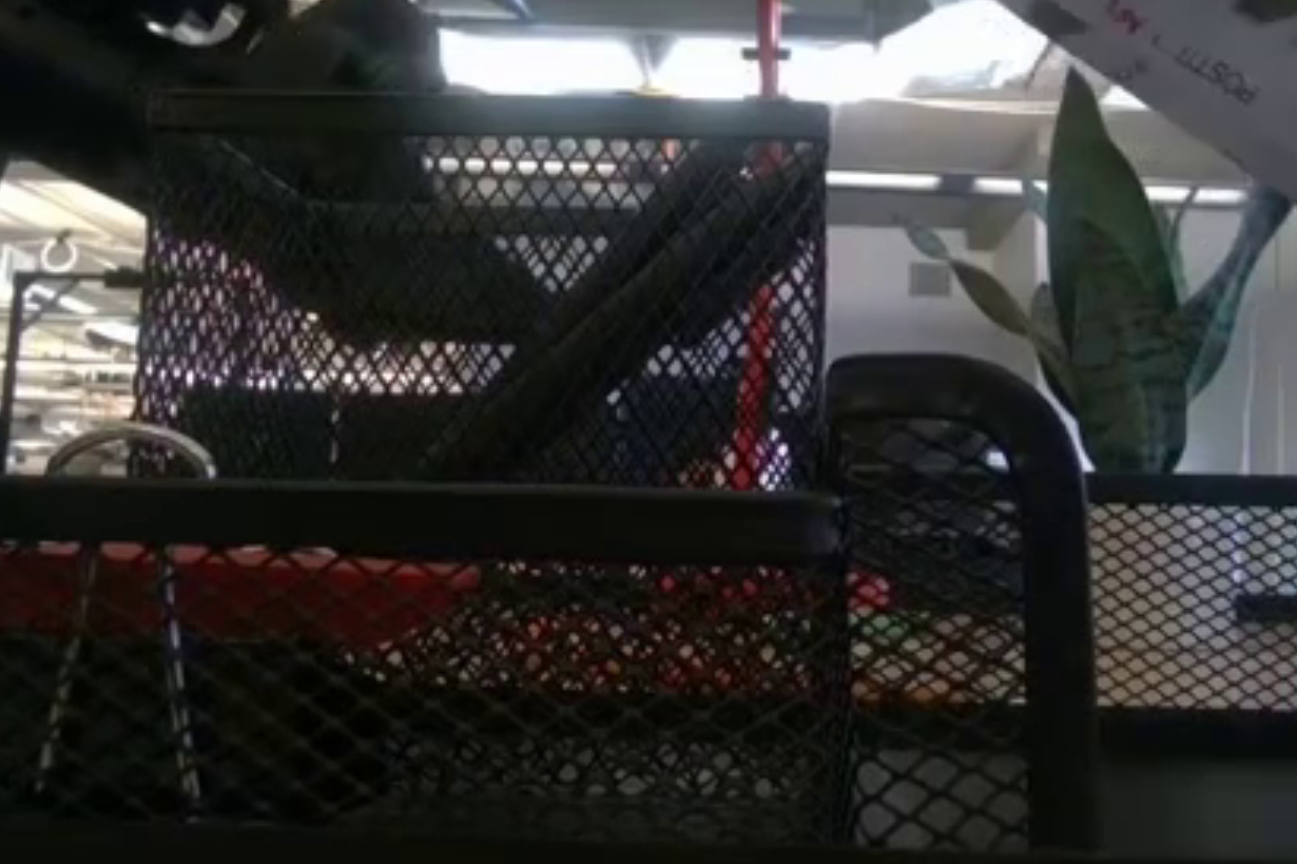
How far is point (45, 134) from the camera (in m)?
0.338
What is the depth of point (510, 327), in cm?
38.2
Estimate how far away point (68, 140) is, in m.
0.337
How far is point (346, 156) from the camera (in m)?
0.325
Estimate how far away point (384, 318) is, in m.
0.380
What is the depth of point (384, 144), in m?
0.329
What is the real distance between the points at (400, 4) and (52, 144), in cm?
12.2
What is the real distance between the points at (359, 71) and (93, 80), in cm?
10.0
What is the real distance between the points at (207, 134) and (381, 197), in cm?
6.7
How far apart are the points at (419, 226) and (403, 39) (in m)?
0.068
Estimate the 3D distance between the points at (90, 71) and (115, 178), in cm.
3.6
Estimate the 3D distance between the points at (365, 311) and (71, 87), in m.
0.112
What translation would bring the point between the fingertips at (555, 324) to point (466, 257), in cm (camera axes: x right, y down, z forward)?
-2.5, -1.9, -2.5
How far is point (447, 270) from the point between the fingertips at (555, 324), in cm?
4.4
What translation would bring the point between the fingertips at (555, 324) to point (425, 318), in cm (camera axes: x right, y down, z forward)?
-4.9, -0.3, 0.5
